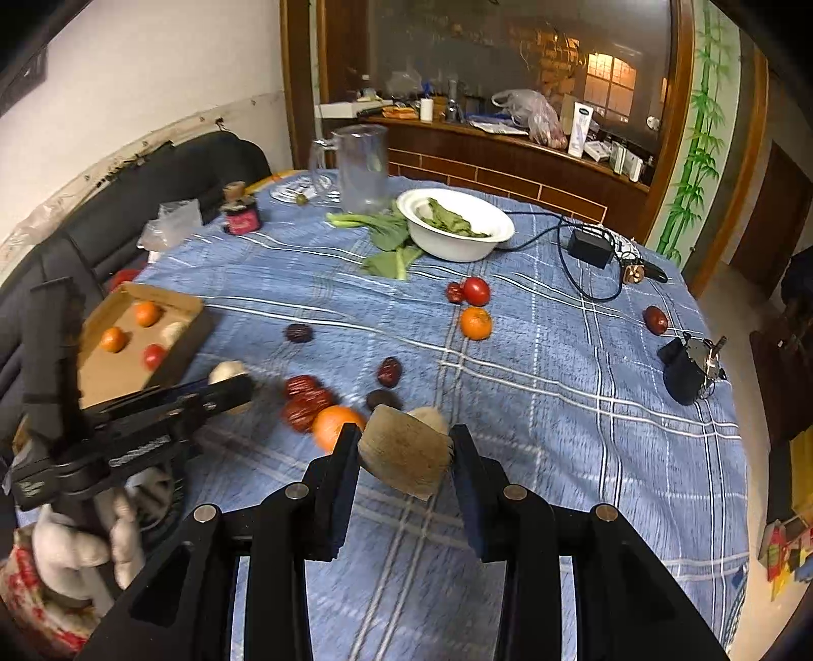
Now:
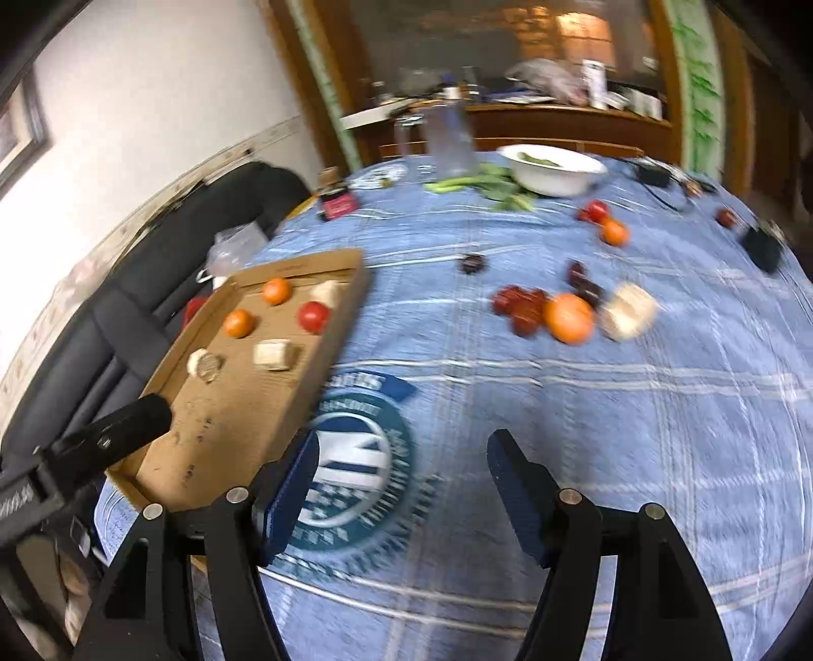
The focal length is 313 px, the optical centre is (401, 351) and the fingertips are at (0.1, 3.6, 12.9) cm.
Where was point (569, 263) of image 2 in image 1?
[386, 358]
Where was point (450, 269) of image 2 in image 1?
[281, 332]
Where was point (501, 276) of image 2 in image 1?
[316, 354]
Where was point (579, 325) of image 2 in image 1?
[331, 441]
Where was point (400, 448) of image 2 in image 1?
[180, 495]
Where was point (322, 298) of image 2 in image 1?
[167, 340]
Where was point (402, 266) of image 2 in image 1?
[247, 315]
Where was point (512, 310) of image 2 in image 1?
[291, 405]
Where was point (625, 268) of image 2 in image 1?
[452, 374]
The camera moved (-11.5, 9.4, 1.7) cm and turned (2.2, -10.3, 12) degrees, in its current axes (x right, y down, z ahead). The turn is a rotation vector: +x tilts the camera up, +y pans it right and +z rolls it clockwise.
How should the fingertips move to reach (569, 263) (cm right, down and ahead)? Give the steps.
In image 1: (386, 358)
Lens distortion: too large to triangulate
Depth ≈ 24.8 cm
Right of the camera ≈ 15.4 cm
Down from the camera ≈ -8.0 cm
Offset = (right, down, depth) - fingertips = (15.4, -8.0, 24.8) - (0.1, 3.6, 12.9) = (15.3, -11.6, 11.9) cm
Between the fingers? no
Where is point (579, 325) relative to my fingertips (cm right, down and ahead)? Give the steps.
In image 1: (331, 441)
Lens distortion: too large to triangulate
Depth ≈ 19.1 cm
Right of the camera ≈ 12.3 cm
Down from the camera ≈ -1.8 cm
Offset = (right, down, depth) - fingertips = (12.3, -1.8, 19.1) - (0.1, 3.6, 12.9) = (12.2, -5.4, 6.2) cm
Between the fingers? no
